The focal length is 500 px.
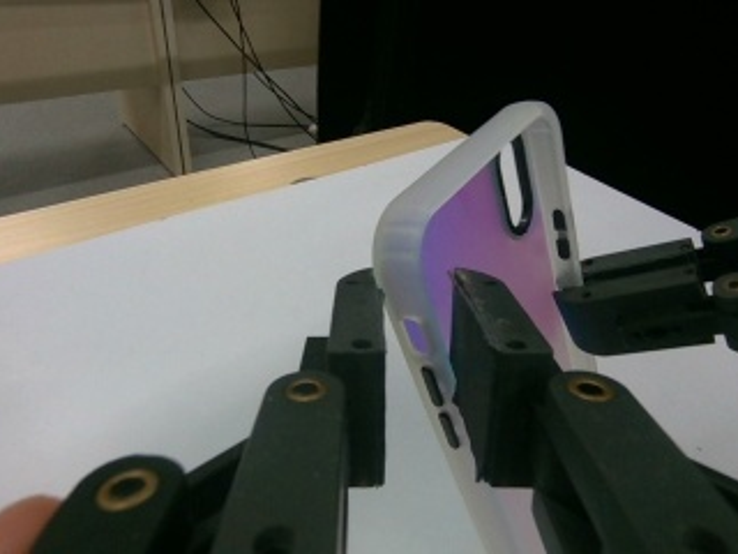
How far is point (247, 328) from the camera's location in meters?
0.382

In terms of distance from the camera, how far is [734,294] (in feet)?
0.459

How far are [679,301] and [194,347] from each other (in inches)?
12.67

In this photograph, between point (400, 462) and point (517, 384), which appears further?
point (400, 462)

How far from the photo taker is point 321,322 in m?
0.374

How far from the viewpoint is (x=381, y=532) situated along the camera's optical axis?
0.800 feet

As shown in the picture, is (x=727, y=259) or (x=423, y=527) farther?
(x=423, y=527)

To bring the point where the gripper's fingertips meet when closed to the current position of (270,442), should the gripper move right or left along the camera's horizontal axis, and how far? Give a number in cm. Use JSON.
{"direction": "left", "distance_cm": 2.3}

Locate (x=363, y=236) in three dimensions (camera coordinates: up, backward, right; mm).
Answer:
(37, -456, -5)

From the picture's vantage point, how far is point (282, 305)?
396mm

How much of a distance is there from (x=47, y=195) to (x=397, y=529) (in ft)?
5.203

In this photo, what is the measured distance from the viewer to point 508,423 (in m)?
0.077

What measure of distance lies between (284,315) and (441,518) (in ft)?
0.639

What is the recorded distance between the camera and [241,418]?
317mm

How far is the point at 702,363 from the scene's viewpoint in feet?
0.978

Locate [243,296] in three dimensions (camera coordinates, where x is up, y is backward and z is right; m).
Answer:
(-0.016, -0.416, -0.104)

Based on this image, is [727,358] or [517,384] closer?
[517,384]

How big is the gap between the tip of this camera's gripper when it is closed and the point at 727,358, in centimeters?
28.1

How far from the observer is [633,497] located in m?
0.052

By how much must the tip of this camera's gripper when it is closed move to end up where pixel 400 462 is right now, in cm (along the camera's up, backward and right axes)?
(-9.4, -16.1, 0.6)

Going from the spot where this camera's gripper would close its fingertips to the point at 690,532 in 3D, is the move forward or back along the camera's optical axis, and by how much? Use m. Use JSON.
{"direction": "back", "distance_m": 0.066}

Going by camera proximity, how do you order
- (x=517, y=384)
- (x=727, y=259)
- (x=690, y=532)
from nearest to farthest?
(x=690, y=532) < (x=517, y=384) < (x=727, y=259)

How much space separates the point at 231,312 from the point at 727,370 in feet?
1.119

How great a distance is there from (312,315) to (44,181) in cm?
141.3

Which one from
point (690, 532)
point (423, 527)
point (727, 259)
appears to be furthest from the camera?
point (423, 527)

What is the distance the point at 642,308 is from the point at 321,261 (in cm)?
30.2

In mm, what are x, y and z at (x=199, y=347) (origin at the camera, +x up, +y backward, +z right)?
(-53, -376, -127)
